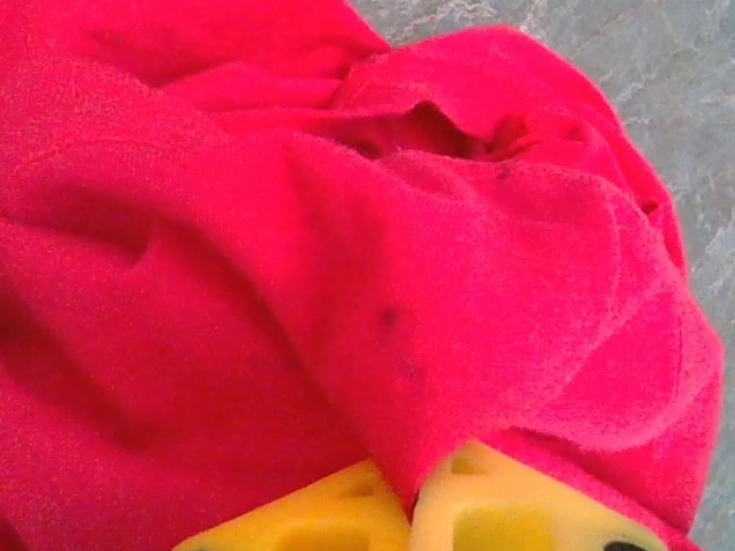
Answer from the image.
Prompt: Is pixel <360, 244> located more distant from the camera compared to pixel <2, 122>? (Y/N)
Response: N

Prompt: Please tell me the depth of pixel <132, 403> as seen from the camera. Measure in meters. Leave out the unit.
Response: 0.12

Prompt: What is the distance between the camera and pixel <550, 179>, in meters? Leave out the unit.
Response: 0.11

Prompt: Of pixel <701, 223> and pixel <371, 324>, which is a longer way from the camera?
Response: pixel <701, 223>

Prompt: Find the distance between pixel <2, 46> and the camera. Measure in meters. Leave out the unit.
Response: 0.14

